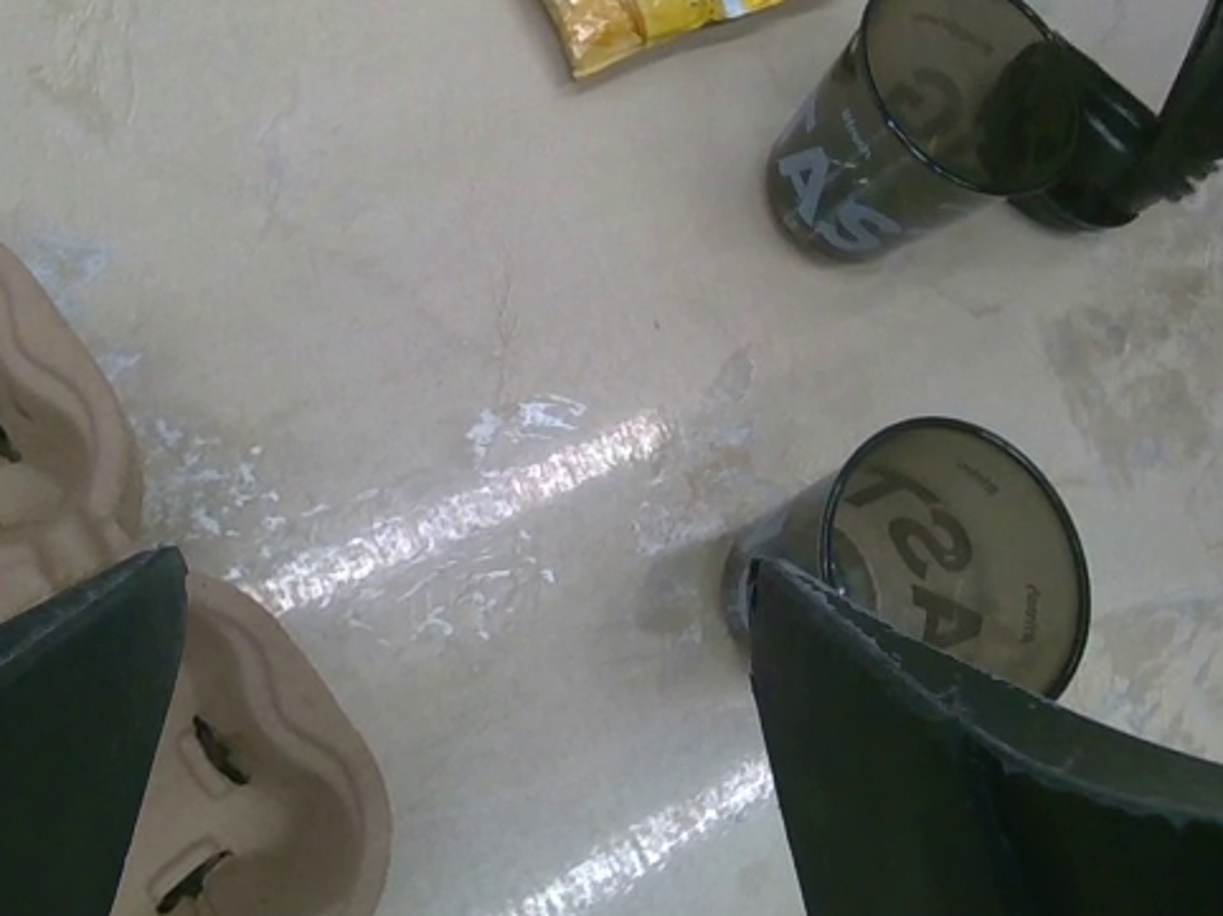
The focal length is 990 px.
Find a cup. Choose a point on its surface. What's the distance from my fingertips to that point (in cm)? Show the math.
Where the fingertips would meet: at (461, 577), depth ≈ 14.8 cm
Cup: at (942, 115), depth ≈ 39.0 cm
Ahead = object depth − fingertip depth = 39.0 − 14.8 = 24.2 cm
Right of the fingertips ≈ 17.7 cm
Down from the fingertips ≈ -14.3 cm
Distance = √(ahead² + right² + down²) = √(24.2² + 17.7² + (-14.3)²) = 33.2 cm
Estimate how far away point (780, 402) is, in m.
0.386
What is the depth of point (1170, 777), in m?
0.070
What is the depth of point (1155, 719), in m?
0.394
